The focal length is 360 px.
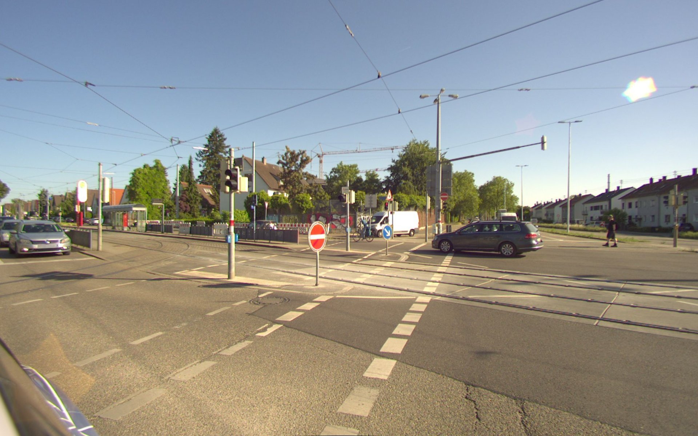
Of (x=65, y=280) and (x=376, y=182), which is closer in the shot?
(x=65, y=280)

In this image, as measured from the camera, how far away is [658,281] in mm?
8818

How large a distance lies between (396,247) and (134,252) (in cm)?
1320

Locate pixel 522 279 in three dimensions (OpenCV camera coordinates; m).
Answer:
(4.55, 1.56, 9.22)

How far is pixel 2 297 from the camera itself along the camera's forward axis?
7.14 meters

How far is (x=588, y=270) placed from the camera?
1072 centimetres

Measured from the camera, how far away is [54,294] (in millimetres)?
7427

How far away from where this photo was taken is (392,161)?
6151cm

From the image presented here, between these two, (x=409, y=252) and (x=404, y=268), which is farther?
(x=409, y=252)

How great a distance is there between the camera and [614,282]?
28.7 feet

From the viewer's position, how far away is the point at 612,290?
7728 millimetres

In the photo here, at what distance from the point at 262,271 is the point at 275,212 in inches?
1190

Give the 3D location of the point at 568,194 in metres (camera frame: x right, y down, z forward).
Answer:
(24.98, -2.45, 40.36)

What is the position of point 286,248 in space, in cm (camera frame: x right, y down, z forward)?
(-306, 164, 1943)

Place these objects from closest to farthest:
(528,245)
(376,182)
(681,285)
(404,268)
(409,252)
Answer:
(681,285)
(404,268)
(528,245)
(409,252)
(376,182)

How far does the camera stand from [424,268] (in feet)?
38.2

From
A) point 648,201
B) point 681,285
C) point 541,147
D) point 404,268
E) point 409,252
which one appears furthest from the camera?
point 648,201

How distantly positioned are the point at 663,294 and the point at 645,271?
4118mm

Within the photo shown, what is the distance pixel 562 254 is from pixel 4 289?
60.6ft

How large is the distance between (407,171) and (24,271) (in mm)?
50743

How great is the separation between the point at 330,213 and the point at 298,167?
9.20 meters

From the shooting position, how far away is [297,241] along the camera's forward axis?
21.2 meters

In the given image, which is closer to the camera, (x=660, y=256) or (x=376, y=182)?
(x=660, y=256)
